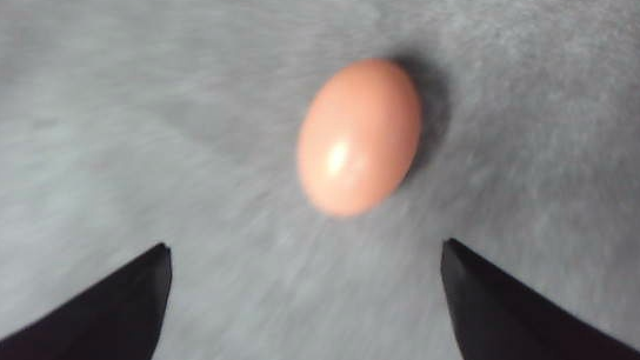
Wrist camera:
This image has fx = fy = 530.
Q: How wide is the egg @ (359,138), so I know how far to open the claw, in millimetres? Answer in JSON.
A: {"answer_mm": 44}
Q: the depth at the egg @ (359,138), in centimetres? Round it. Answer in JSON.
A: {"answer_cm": 19}
